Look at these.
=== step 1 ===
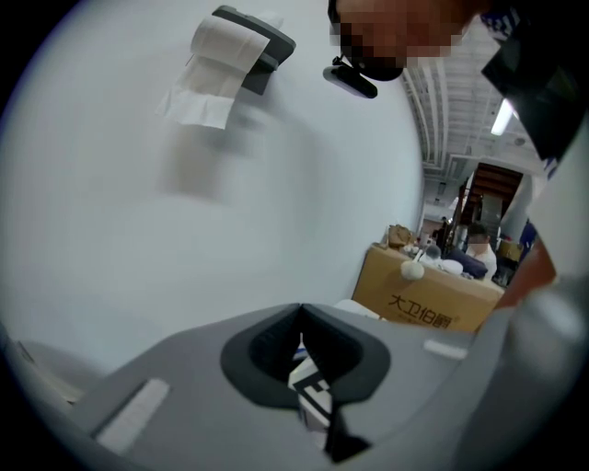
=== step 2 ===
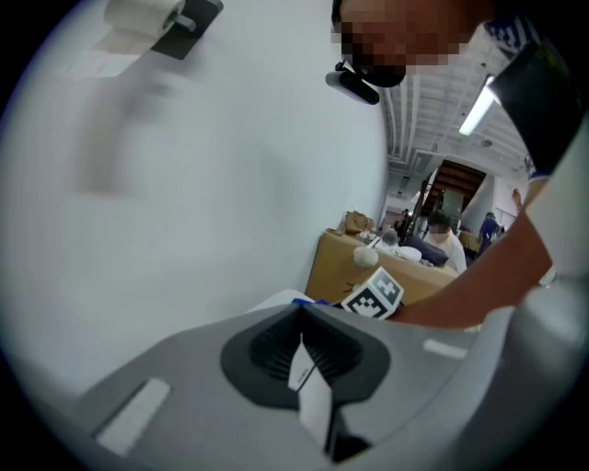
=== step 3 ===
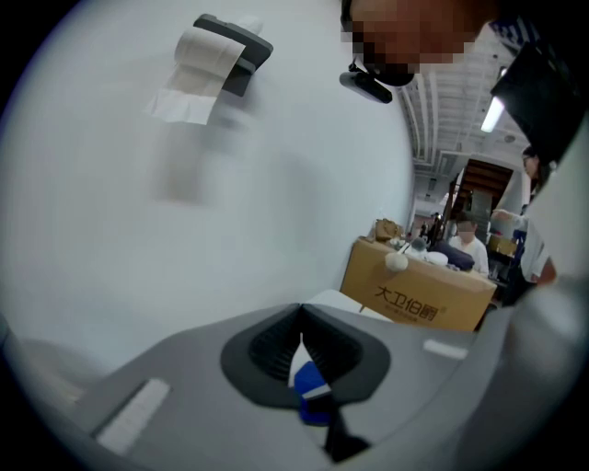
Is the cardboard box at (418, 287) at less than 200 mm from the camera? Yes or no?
No
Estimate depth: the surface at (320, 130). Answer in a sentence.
It's about 421 mm away.
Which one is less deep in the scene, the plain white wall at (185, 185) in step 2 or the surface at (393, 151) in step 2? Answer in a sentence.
The plain white wall at (185, 185) in step 2 is nearer.
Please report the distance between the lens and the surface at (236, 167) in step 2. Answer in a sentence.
The camera is 306 mm from the surface at (236, 167) in step 2.
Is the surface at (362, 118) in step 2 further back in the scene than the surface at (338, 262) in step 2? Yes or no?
Yes
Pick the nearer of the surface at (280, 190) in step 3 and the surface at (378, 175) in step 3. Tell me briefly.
Closer: the surface at (280, 190) in step 3
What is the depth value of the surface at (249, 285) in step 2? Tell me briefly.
453 mm.
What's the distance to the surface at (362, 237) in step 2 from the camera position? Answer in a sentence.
That's 852 mm.
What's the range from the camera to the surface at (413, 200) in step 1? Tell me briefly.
Roughly 1821 mm.
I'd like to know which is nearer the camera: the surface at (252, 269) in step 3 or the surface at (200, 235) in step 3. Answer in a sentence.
It looks like the surface at (200, 235) in step 3 is nearer.
